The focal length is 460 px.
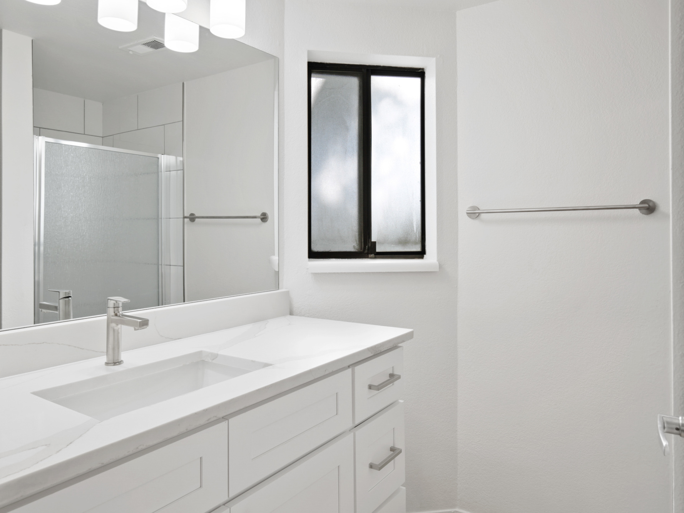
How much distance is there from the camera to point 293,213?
72.2 inches

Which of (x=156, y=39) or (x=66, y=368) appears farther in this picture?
(x=156, y=39)

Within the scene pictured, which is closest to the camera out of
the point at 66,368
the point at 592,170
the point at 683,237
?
the point at 683,237

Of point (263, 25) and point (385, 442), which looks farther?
point (263, 25)

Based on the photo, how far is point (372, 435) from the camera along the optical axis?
1316mm

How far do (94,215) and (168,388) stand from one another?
1.60ft

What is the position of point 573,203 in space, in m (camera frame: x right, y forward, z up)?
(0.87, 1.75, 0.20)

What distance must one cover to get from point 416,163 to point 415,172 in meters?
0.04

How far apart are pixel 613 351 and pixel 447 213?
80 centimetres

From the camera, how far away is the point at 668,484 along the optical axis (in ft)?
5.25

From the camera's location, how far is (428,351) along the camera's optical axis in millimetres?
1933

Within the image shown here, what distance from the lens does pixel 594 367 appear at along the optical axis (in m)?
1.73

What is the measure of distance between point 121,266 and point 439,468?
4.90 feet

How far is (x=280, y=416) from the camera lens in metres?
1.01

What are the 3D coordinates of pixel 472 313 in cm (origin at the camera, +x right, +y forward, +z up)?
(54, 194, -24)

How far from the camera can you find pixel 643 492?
1.65m

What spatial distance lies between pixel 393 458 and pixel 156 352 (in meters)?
0.76

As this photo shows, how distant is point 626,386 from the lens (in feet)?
5.50

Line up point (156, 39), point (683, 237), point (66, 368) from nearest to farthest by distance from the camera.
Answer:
point (683, 237)
point (66, 368)
point (156, 39)

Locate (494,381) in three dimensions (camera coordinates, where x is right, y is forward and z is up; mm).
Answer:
(621, 1899, -508)

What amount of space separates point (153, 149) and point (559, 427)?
68.7 inches

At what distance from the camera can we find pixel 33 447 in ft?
2.19

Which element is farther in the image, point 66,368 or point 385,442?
point 385,442
